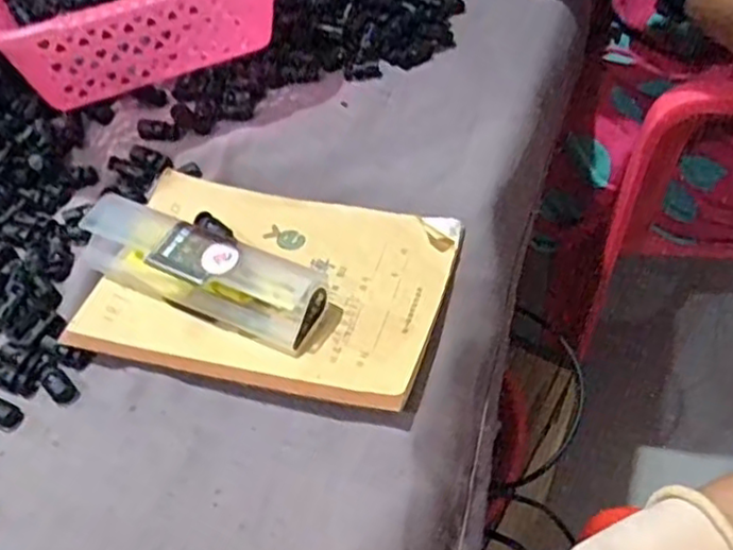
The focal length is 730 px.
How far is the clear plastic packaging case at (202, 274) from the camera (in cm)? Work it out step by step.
Edges: (81, 219), (319, 319)
Physical size ≈ 15.4 cm
Size in the image = √((319 - 81)² + (319 - 219)²) = 258 px
Depth = focal length · physical size / size in the image = 730 · 15.4 / 258 = 43.6 cm
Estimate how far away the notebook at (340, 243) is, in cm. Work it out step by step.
Edges: (91, 289), (425, 355)
Physical size ≈ 20.8 cm
Size in the image = √((425 - 91)² + (355 - 289)²) = 340 px
Depth = focal length · physical size / size in the image = 730 · 20.8 / 340 = 44.7 cm
